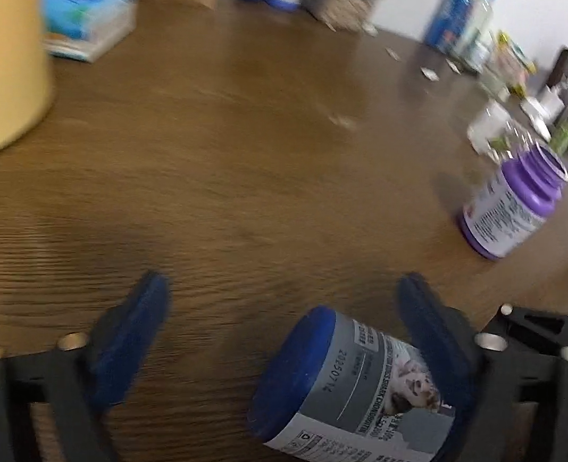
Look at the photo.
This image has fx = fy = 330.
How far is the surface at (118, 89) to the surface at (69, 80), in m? 0.053 metres
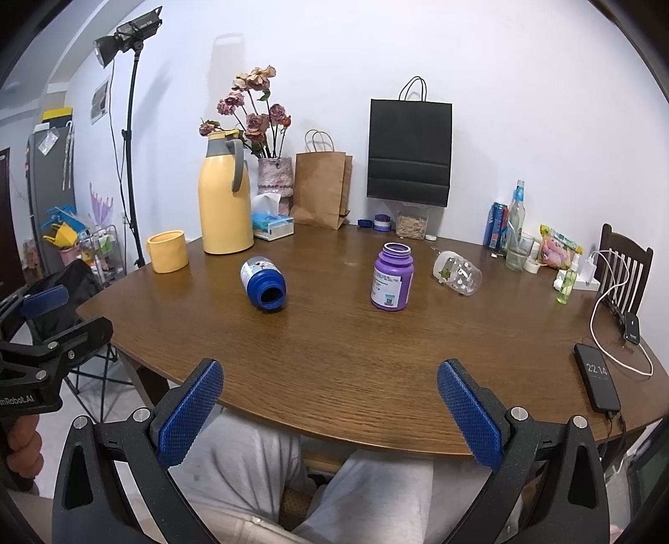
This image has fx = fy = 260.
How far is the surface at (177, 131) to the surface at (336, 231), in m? 0.981 metres
